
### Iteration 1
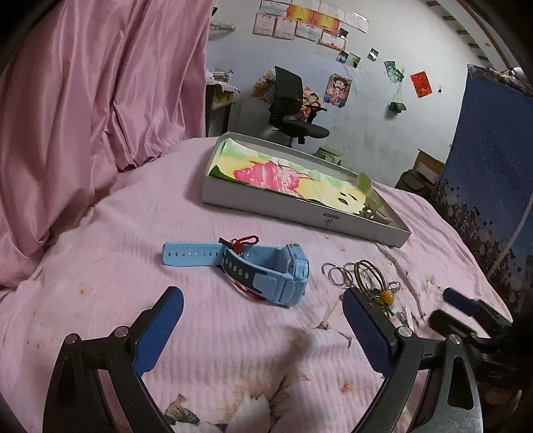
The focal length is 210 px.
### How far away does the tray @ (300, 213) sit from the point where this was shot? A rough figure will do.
25 cm

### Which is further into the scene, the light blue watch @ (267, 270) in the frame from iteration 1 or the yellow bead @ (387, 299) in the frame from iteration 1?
the yellow bead


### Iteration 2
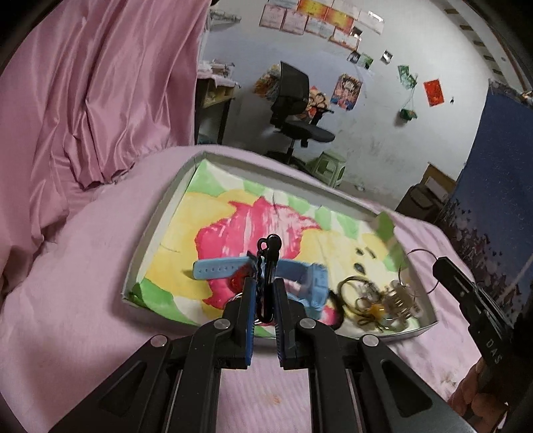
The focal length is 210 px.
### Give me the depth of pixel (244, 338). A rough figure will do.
7 cm

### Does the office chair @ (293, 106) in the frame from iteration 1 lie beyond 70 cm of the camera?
yes

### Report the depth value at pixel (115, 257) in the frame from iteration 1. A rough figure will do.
14 cm

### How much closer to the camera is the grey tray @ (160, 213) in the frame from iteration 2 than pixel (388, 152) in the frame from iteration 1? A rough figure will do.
192 cm

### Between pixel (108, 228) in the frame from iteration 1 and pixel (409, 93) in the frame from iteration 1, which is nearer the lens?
pixel (108, 228) in the frame from iteration 1

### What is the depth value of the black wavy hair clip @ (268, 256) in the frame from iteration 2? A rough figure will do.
13 cm

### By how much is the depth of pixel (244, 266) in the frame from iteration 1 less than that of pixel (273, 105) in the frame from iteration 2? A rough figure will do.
121 cm

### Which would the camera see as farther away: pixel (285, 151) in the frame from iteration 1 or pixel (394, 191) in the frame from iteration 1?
pixel (394, 191) in the frame from iteration 1

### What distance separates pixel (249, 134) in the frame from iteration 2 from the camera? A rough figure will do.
185 cm

